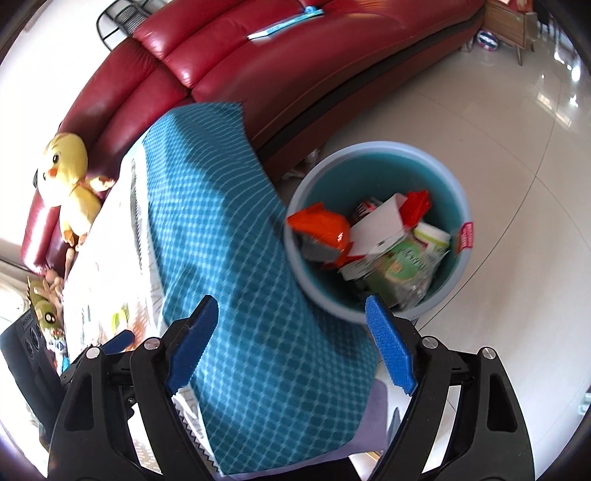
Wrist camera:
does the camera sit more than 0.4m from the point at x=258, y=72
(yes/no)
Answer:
Yes.
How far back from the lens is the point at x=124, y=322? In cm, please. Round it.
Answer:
30
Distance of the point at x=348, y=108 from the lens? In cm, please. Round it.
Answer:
65
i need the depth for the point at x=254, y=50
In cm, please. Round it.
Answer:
60
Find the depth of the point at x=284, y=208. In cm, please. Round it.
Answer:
40
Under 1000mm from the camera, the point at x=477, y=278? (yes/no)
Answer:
Yes.
